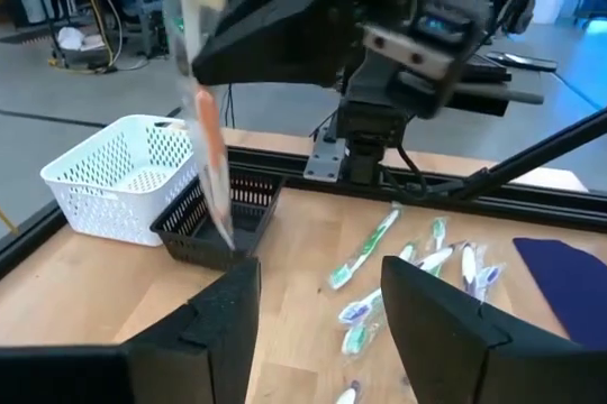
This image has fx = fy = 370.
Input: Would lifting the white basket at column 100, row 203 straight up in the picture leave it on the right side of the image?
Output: No
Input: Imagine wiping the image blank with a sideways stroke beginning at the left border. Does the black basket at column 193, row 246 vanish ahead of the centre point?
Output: Yes
